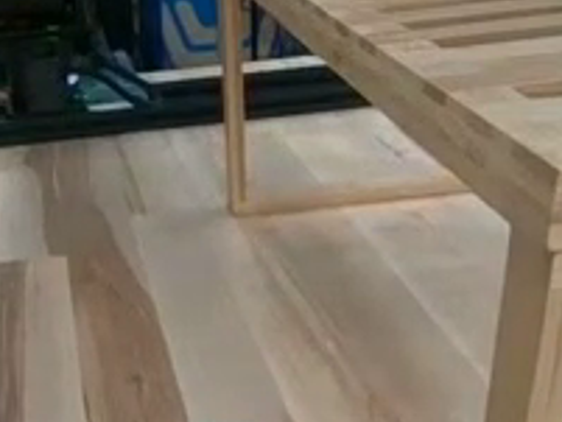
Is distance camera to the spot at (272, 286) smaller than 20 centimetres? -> no
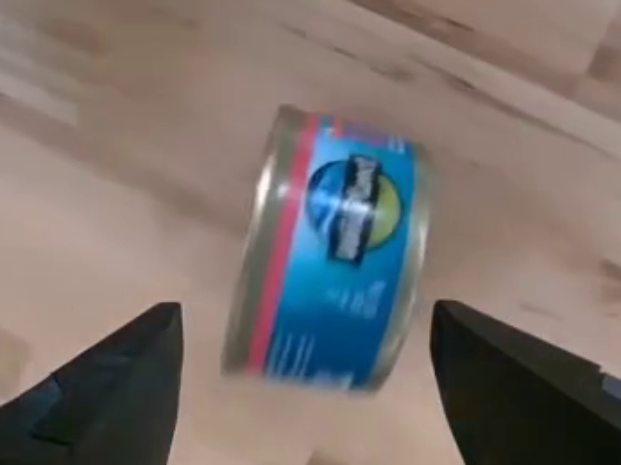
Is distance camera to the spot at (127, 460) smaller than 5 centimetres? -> no
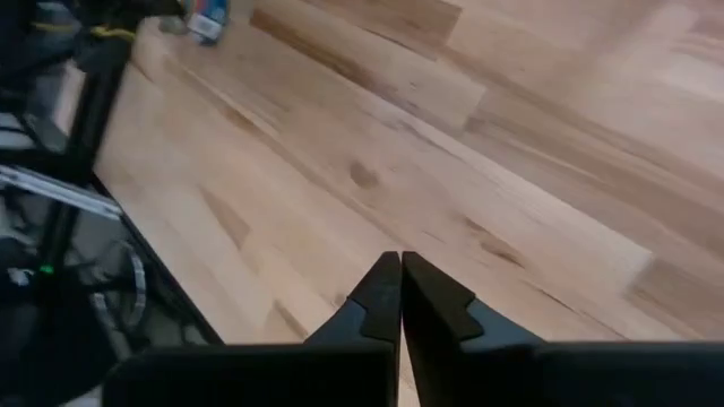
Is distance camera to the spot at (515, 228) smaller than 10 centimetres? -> no
